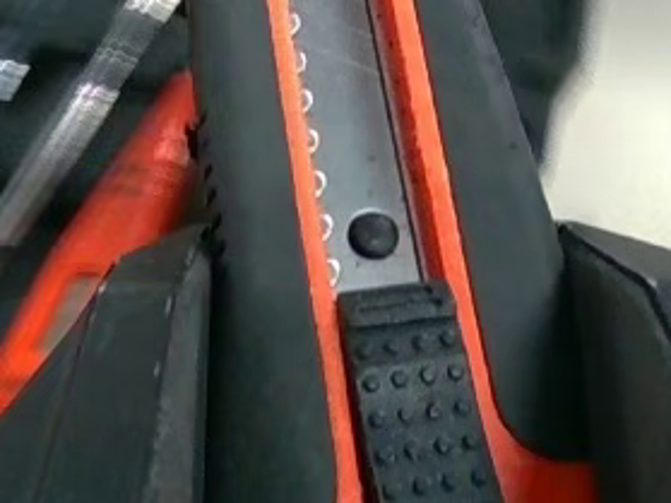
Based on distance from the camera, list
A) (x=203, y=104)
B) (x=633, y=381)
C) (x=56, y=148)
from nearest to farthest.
1. (x=633, y=381)
2. (x=203, y=104)
3. (x=56, y=148)

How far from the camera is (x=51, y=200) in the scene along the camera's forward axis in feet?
0.574

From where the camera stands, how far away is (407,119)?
0.097m

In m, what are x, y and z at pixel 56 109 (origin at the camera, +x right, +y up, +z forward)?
(-0.055, 0.028, 0.182)

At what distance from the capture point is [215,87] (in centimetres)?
9.7

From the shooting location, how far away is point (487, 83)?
0.320ft

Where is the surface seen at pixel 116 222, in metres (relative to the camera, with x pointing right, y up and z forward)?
(-0.038, 0.005, 0.163)

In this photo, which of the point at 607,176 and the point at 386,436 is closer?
the point at 386,436

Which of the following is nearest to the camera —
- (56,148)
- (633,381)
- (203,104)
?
(633,381)

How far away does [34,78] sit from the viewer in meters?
0.185

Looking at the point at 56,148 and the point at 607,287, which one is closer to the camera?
the point at 607,287

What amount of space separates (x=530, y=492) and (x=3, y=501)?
0.042 meters

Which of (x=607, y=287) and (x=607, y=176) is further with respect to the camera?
(x=607, y=176)

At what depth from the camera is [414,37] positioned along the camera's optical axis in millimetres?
99

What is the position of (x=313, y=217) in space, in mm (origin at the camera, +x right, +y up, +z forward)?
(-2, 3, 91)

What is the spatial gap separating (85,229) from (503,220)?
0.094 metres

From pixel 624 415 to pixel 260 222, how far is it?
0.118 feet

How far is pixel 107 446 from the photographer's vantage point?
0.062 metres

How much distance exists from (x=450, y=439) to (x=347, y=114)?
1.44 inches

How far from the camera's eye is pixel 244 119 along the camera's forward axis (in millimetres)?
94

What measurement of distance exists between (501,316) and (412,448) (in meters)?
0.015

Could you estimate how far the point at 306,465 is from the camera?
7.8 cm
